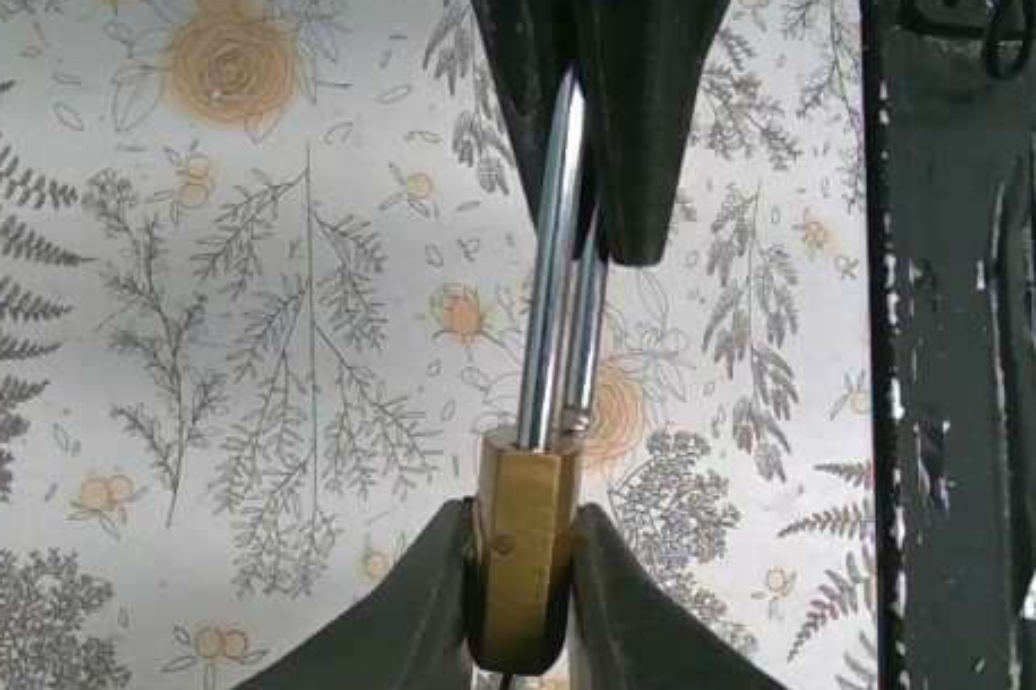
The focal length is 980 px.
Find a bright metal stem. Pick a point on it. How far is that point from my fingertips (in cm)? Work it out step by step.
Where the fingertips would meet: pixel (524, 517), depth ≈ 14.9 cm
Bright metal stem: pixel (557, 225), depth ≈ 11.7 cm
Ahead = object depth - fingertip depth = 11.7 - 14.9 = -3.2 cm
Right of the fingertips ≈ 0.4 cm
Down from the fingertips ≈ -3.9 cm
Distance = √(ahead² + right² + down²) = √((-3.2)² + 0.4² + (-3.9)²) = 5.1 cm
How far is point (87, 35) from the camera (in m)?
0.333
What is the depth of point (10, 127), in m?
0.326
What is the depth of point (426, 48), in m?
0.350
